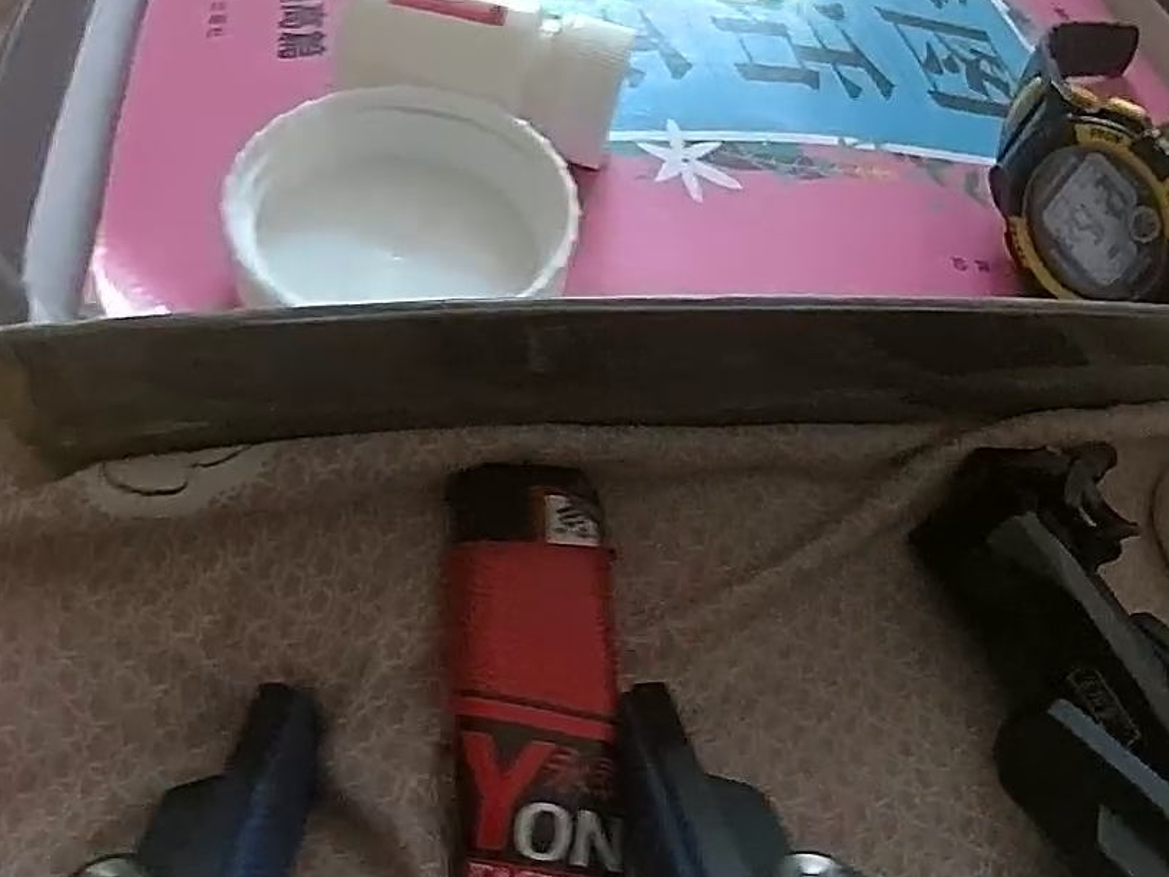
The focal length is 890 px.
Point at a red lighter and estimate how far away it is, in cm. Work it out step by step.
Position in the image: (529, 563)
Edges: (453, 748), (611, 744)
Span in pixels = sqrt((611 - 453)**2 + (748 - 744)**2) = 158 px
Physical span ~ 2.0 cm
Depth = focal length * physical span / span in pixels = 890 * 2.0 / 158 = 11.3 cm
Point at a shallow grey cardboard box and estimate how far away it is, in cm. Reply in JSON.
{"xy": [83, 388], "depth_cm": 10.2}
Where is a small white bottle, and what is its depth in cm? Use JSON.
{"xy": [410, 32], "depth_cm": 12.8}
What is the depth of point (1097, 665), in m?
0.107
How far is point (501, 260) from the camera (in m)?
0.123
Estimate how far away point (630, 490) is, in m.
0.127
